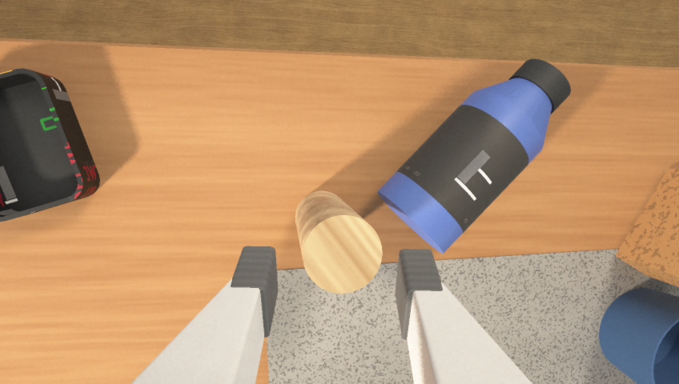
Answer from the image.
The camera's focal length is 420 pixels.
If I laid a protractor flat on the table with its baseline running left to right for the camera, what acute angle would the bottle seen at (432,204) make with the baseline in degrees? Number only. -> 46
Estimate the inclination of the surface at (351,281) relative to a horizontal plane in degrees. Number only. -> 0
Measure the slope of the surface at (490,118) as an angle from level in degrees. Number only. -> 36
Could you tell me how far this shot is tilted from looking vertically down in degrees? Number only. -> 10
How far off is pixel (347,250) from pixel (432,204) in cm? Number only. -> 6.4
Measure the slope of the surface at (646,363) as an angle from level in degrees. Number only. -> 88
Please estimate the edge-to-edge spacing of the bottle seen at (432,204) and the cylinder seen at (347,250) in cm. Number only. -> 1.8
